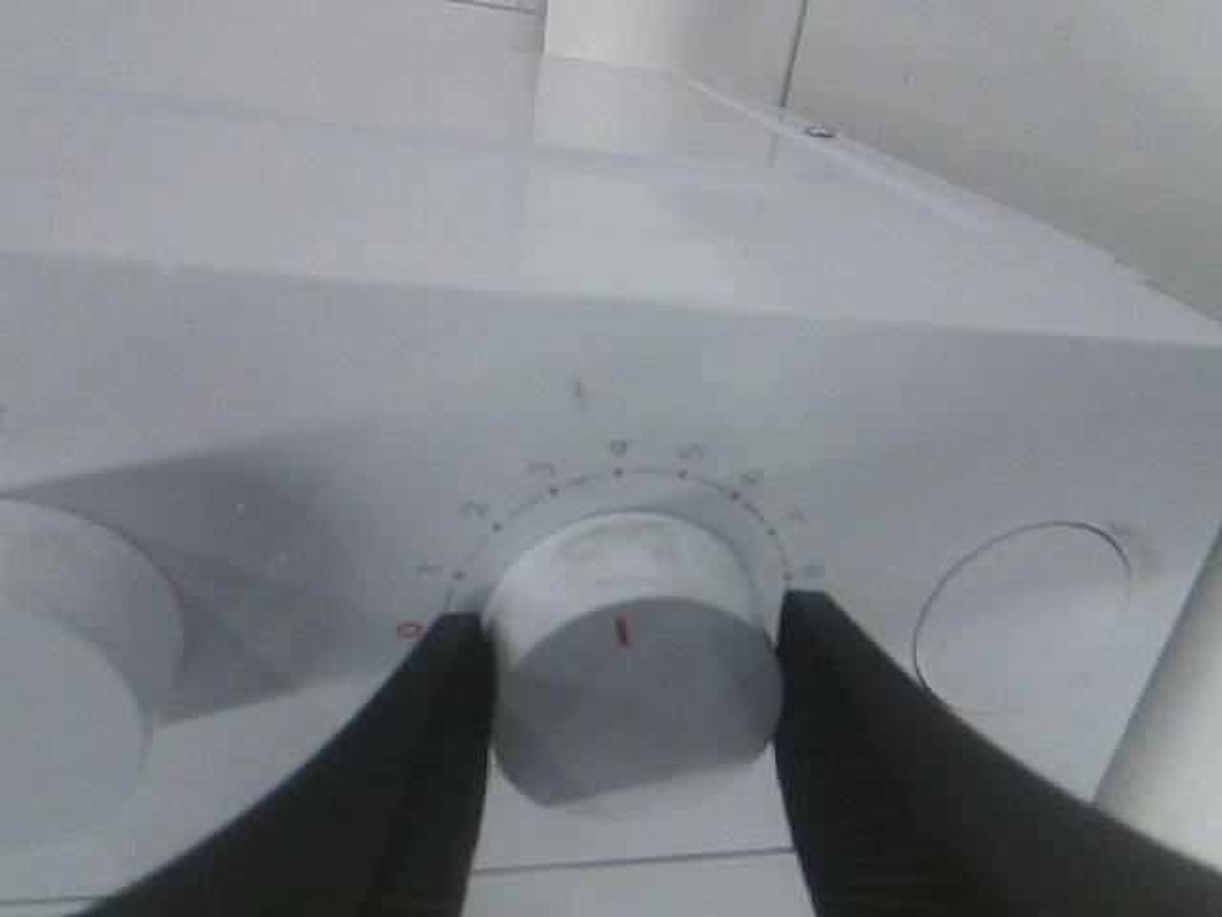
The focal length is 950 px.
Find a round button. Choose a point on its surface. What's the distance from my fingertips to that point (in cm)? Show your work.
Where the fingertips would meet: pixel (614, 671), depth: about 12.0 cm
Round button: pixel (638, 692), depth: about 11.1 cm
Ahead = object depth - fingertip depth = 11.1 - 12.0 = -0.9 cm
Right of the fingertips: about 0.3 cm
Down from the fingertips: about 0.0 cm
Total distance = sqrt(ahead^2 + right^2 + down^2) = sqrt((-0.9)^2 + 0.3^2 + 0.0^2) = 0.9 cm
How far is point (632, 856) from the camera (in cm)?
15.1
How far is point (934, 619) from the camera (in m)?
0.141
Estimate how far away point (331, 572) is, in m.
0.119
